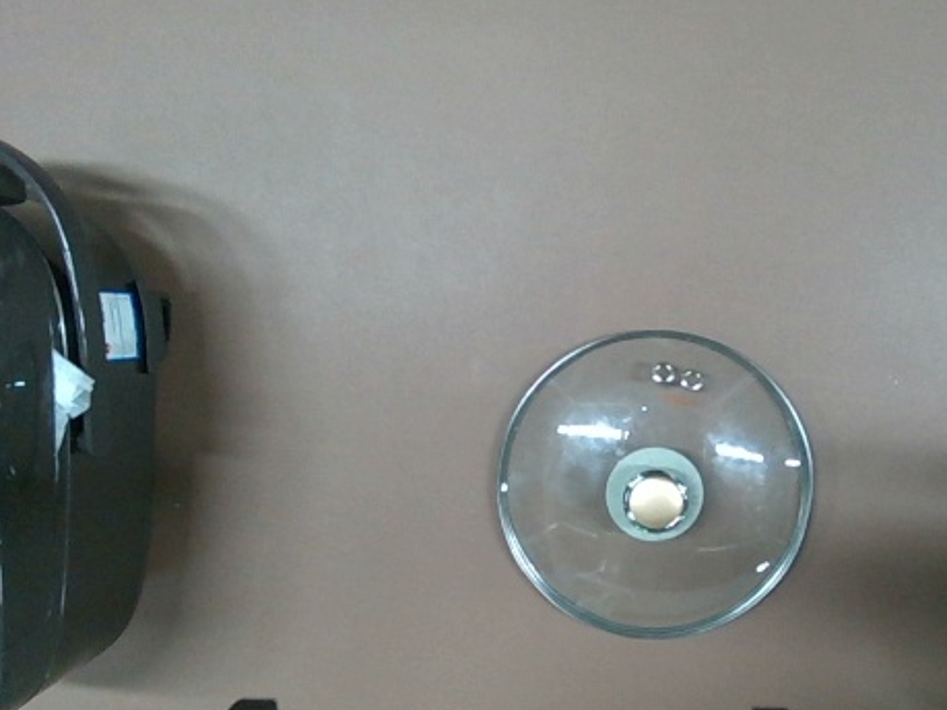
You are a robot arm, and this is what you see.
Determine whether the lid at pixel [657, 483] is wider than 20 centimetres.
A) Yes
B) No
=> A) Yes
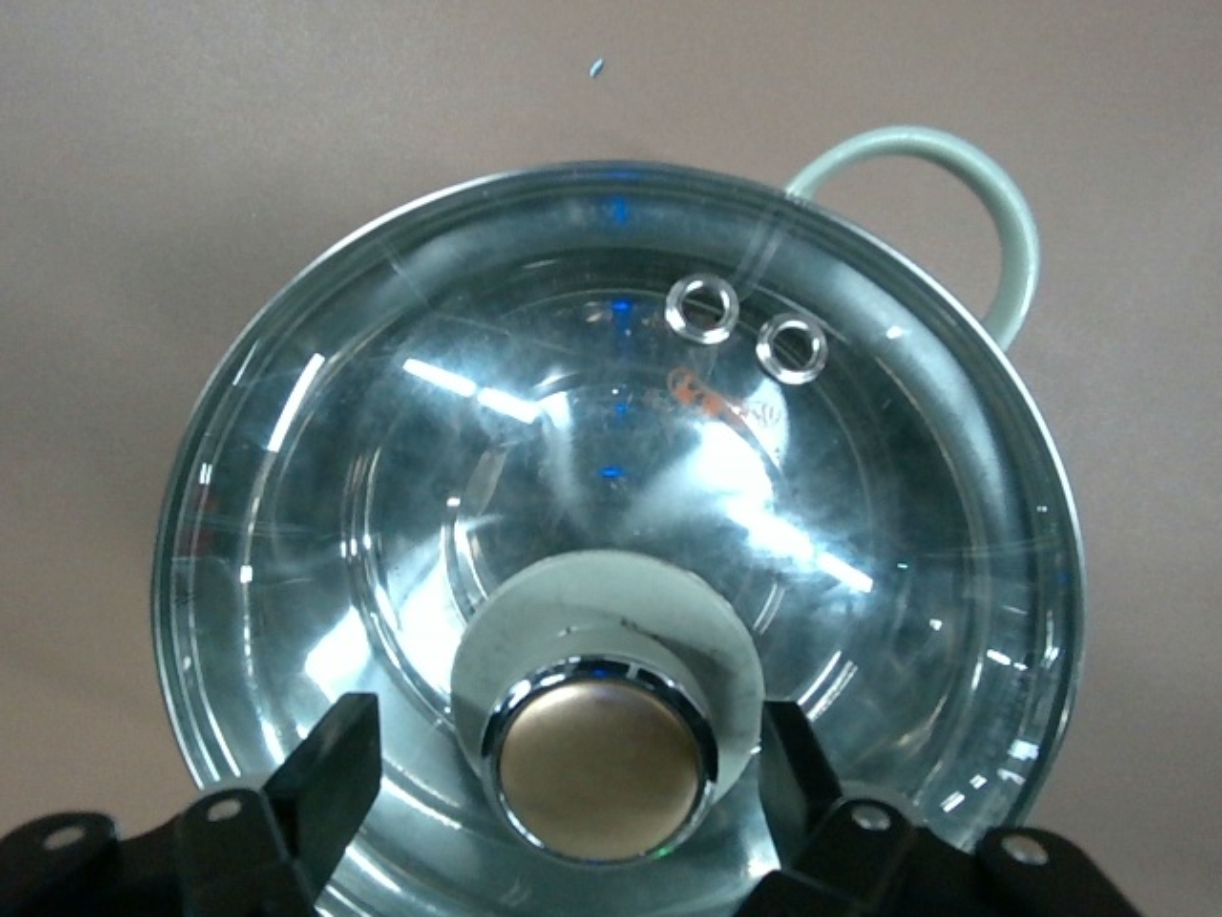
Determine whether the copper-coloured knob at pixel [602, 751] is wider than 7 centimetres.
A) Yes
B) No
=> B) No
